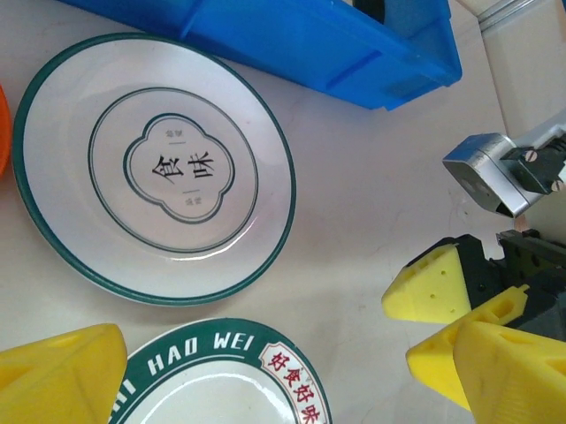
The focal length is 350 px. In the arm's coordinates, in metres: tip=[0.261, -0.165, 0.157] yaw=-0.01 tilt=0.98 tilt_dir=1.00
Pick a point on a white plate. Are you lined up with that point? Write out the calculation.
White plate: pixel (155, 169)
Spot straight below the gripper: (136, 336)
Offset right in the image ≈ -0.003 m
Offset up in the image ≈ 0.102 m
Image right, in the arm's axes = (cos(yaw), sin(yaw)) = (cos(-0.01), sin(-0.01)) = (1.000, -0.010)
Image up, in the arm's axes = (-sin(yaw), cos(yaw)) = (0.010, 1.000)
Move = offset right * image right + offset up * image up = -0.003 * (1.000, -0.010) + 0.102 * (0.010, 1.000) = (-0.002, 0.102) m
Goal = tip + move = (0.261, -0.165) + (-0.002, 0.102) = (0.259, -0.063) m
Distance to move = sqrt((-0.002)^2 + 0.102^2) = 0.102 m
Lined up (within 0.02 m)? 0.102 >= 0.02, so no
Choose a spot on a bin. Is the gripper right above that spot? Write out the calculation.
Bin: pixel (292, 45)
Spot straight below the gripper: (136, 336)
Offset right in the image ≈ 0.076 m
Offset up in the image ≈ 0.214 m
Image right, in the arm's axes = (cos(yaw), sin(yaw)) = (cos(-0.01), sin(-0.01)) = (1.000, -0.010)
Image up, in the arm's axes = (-sin(yaw), cos(yaw)) = (0.010, 1.000)
Move = offset right * image right + offset up * image up = 0.076 * (1.000, -0.010) + 0.214 * (0.010, 1.000) = (0.078, 0.213) m
Goal = tip + move = (0.261, -0.165) + (0.078, 0.213) = (0.339, 0.048) m
Distance to move = sqrt(0.078^2 + 0.213^2) = 0.227 m
Lined up (within 0.02 m)? 0.227 >= 0.02, so no
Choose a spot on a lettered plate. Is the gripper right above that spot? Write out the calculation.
Lettered plate: pixel (222, 381)
Spot straight below the gripper: (136, 336)
Offset right in the image ≈ 0.055 m
Offset up in the image ≈ -0.028 m
Image right, in the arm's axes = (cos(yaw), sin(yaw)) = (cos(-0.01), sin(-0.01)) = (1.000, -0.010)
Image up, in the arm's axes = (-sin(yaw), cos(yaw)) = (0.010, 1.000)
Move = offset right * image right + offset up * image up = 0.055 * (1.000, -0.010) + (-0.028) * (0.010, 1.000) = (0.055, -0.029) m
Goal = tip + move = (0.261, -0.165) + (0.055, -0.029) = (0.316, -0.194) m
Distance to move = sqrt(0.055^2 + (-0.029)^2) = 0.062 m
Lined up (within 0.02 m)? 0.062 >= 0.02, so no
